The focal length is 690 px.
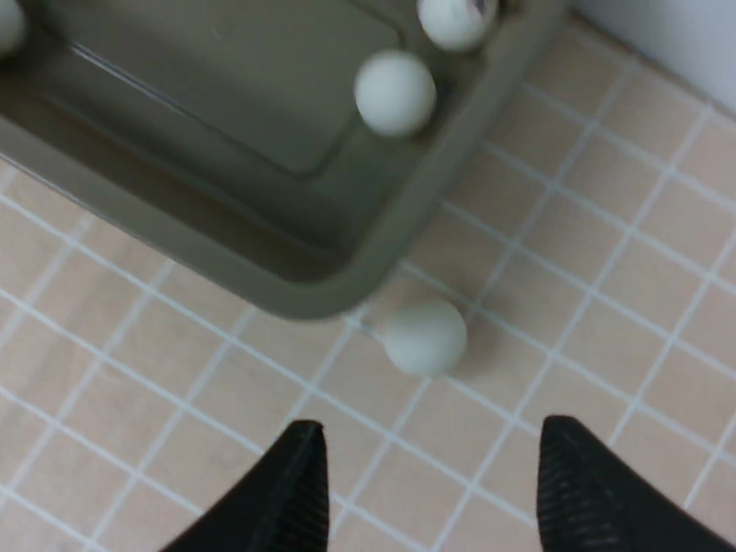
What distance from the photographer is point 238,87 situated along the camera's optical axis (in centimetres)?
36.9

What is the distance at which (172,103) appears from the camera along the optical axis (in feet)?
1.218

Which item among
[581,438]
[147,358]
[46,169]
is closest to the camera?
[581,438]

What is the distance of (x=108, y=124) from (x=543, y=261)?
0.235m

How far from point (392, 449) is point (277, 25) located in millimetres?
226

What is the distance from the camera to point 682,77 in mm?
356

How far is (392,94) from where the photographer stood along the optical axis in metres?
0.335

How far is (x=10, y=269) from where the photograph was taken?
0.365 m

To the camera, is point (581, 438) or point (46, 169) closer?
point (581, 438)

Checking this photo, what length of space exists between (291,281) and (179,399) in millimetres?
123

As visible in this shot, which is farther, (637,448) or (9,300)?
(9,300)

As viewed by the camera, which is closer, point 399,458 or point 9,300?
point 399,458

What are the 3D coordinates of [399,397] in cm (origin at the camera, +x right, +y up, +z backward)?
(1.5, -6.0, -34.3)

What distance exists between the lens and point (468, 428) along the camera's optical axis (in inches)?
13.31

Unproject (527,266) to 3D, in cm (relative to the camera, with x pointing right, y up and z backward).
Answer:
(8.0, 0.5, -34.7)

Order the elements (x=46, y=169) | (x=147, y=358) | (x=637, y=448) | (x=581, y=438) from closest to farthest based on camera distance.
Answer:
(x=581, y=438), (x=46, y=169), (x=637, y=448), (x=147, y=358)

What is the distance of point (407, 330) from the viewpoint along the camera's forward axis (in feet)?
1.026

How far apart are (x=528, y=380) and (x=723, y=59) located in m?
0.180

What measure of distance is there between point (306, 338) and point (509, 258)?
110mm

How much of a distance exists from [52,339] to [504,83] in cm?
25.2

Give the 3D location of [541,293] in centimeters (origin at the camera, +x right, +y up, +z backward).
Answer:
(8.7, -0.9, -34.4)

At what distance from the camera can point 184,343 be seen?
353 millimetres

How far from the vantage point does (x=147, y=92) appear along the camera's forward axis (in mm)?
373
